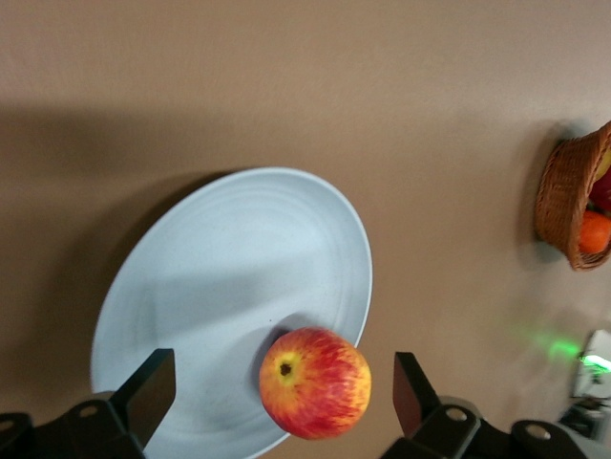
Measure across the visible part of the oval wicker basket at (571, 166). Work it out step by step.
True size ≈ 19.5 cm
Opposite edges: (572, 139), (572, 269)
Size in pixels = 269 - 139 = 130 px
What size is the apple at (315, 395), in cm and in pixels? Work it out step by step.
True size ≈ 6.9 cm
Opposite edges: (315, 327), (315, 438)
Size in pixels = 438 - 327 = 111 px
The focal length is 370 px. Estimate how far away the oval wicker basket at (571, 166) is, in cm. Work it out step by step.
Depth = focal length × true size / size in pixels = 370 × 19.5 / 130 = 55.5 cm
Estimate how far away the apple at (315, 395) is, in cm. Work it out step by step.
Depth = focal length × true size / size in pixels = 370 × 6.9 / 111 = 23.0 cm
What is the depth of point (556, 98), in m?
0.526
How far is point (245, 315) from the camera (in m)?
0.251
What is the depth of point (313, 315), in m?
0.290
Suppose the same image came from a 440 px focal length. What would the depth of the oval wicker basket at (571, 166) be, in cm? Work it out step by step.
Depth = focal length × true size / size in pixels = 440 × 19.5 / 130 = 66.0 cm
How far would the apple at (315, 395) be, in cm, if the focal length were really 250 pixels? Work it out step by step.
Depth = focal length × true size / size in pixels = 250 × 6.9 / 111 = 15.5 cm
